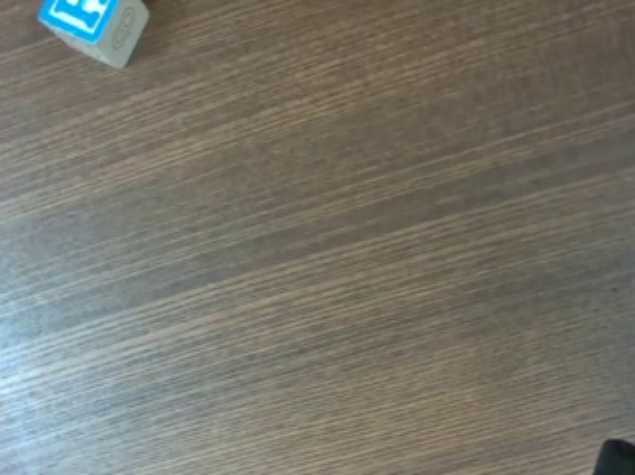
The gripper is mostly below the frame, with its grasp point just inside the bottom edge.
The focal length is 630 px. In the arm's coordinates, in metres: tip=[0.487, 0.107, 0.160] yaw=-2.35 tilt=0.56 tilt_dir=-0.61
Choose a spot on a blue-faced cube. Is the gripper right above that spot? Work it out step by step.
Blue-faced cube: pixel (95, 16)
Where the gripper would land: (332, 371)
Gap right in the picture ≈ -0.096 m
Gap up in the picture ≈ 0.146 m
Picture right, in the arm's axes = (cos(yaw), sin(yaw)) = (cos(-2.35), sin(-2.35)) = (-0.703, -0.711)
Picture up, in the arm's axes = (-sin(yaw), cos(yaw)) = (0.711, -0.703)
Move = gap right * picture right + gap up * picture up = -0.096 * (-0.703, -0.711) + 0.146 * (0.711, -0.703) = (0.171, -0.034) m
Goal = tip + move = (0.487, 0.107) + (0.171, -0.034) = (0.658, 0.073) m
Length of the move = sqrt(0.171^2 + (-0.034)^2) = 0.174 m
Lined up (within 0.02 m)? 0.174 >= 0.02, so no
